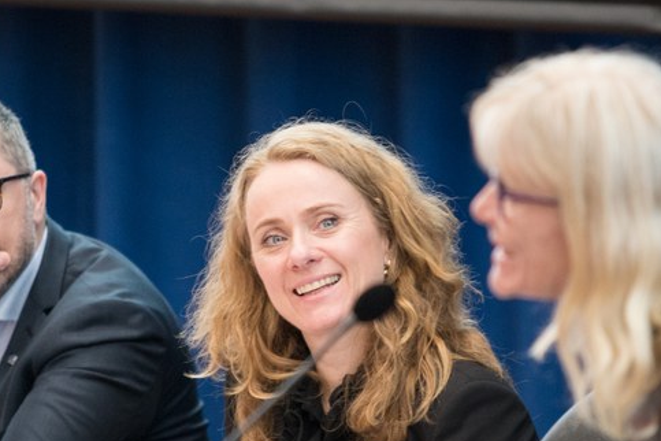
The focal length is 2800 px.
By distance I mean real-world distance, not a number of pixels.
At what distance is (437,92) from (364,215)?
134 inches

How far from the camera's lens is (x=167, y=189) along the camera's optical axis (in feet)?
25.9

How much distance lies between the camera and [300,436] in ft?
15.5

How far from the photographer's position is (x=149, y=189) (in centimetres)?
788

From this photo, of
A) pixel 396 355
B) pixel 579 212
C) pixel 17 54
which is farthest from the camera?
pixel 17 54

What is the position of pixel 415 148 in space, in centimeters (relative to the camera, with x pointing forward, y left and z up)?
(805, -24, 21)

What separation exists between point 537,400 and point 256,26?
4.62 ft

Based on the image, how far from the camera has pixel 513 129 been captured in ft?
8.83

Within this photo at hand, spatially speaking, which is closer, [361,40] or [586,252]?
[586,252]

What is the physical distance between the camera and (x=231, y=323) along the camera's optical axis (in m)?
5.02

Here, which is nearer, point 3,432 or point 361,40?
point 3,432

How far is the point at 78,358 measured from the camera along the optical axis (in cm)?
535

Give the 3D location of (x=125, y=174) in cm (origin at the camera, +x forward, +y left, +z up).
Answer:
(777, 57, 13)

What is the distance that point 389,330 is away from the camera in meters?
4.58

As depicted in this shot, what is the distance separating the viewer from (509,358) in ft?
27.0

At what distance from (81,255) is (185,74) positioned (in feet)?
6.48

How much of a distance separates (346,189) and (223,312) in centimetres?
48

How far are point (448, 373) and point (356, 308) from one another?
87 cm

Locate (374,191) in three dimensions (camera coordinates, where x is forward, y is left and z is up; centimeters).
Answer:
(474, -7, 5)

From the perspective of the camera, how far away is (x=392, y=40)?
26.4 ft

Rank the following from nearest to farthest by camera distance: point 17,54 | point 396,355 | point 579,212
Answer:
1. point 579,212
2. point 396,355
3. point 17,54

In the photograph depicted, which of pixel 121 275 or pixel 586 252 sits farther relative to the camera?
pixel 121 275

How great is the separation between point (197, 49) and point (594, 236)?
5.31 m
